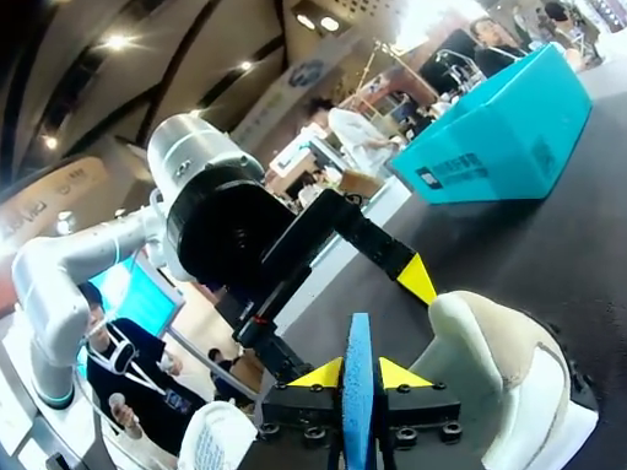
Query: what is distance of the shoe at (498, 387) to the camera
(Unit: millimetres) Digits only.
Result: 55
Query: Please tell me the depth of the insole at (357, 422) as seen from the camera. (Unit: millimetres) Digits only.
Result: 68
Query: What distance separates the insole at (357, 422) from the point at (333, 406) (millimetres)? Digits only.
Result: 11
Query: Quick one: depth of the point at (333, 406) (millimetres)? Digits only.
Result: 69
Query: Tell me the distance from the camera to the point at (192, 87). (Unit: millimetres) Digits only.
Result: 4777
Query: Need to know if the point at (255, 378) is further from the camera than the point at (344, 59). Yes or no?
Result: No.
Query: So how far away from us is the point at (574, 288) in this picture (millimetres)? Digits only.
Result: 121
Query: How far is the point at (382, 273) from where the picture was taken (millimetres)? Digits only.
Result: 514
